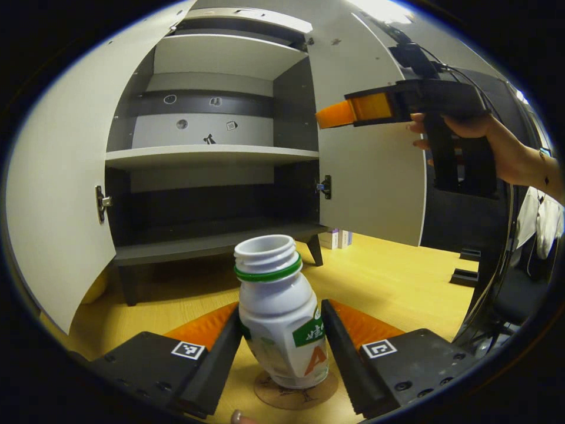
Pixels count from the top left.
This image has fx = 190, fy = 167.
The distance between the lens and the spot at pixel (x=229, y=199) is 22.4 inches.
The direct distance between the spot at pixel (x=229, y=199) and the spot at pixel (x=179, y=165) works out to 8.2 inches.
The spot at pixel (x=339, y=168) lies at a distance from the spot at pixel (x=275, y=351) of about 13.9 inches.
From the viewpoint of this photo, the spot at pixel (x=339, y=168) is 14.0 inches away.
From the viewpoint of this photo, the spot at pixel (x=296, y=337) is 3.6 inches away.
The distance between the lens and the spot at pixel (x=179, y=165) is 15.9 inches.
